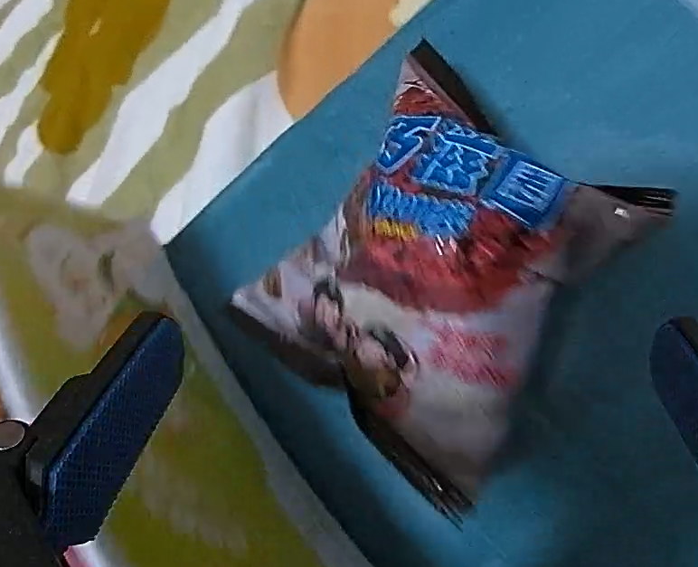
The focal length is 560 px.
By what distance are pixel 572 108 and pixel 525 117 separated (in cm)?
2.0

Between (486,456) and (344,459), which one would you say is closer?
(486,456)

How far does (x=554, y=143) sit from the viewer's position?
201 millimetres

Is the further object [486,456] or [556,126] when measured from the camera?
[556,126]

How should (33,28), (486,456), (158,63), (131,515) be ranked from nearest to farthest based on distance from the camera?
(131,515)
(486,456)
(158,63)
(33,28)

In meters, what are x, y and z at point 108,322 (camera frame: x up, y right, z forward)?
(-0.016, -0.081, 0.178)

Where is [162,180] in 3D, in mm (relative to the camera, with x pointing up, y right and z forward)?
(90, -177, 499)

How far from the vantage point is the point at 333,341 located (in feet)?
0.55

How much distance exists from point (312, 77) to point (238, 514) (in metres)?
0.39

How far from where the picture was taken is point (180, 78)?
19.80 inches

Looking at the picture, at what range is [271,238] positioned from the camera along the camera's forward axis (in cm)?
24.6

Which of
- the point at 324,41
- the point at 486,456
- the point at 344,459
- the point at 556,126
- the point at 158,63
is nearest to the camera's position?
the point at 486,456

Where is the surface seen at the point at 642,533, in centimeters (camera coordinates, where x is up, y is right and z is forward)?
(-10.3, 10.6, 17.9)

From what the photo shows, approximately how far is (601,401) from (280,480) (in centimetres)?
12.2

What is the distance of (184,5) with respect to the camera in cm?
51.6

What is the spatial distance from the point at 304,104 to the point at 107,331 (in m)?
0.34

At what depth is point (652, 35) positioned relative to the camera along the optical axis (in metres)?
0.19

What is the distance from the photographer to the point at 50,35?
63.0 centimetres

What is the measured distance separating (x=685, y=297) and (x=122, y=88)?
1.817 ft

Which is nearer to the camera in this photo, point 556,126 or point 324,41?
point 556,126

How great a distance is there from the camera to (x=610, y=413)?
0.615ft

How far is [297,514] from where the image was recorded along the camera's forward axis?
0.19 metres

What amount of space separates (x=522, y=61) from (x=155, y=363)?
183 millimetres
